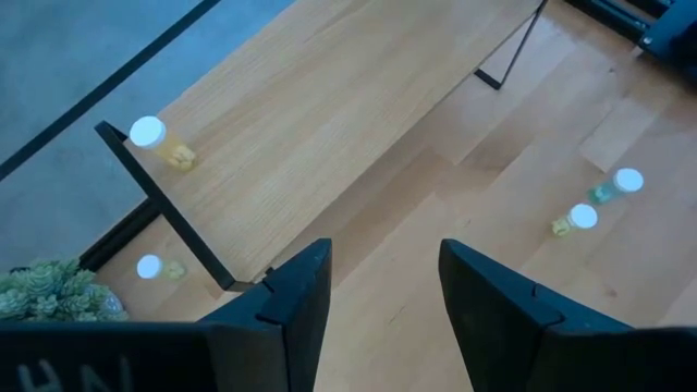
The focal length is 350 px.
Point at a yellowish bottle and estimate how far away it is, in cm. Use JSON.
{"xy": [154, 137], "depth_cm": 27.3}
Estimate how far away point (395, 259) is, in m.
0.44
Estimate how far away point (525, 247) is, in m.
0.43
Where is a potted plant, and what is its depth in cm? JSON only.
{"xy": [49, 292], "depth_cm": 34.1}
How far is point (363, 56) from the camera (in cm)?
35.1
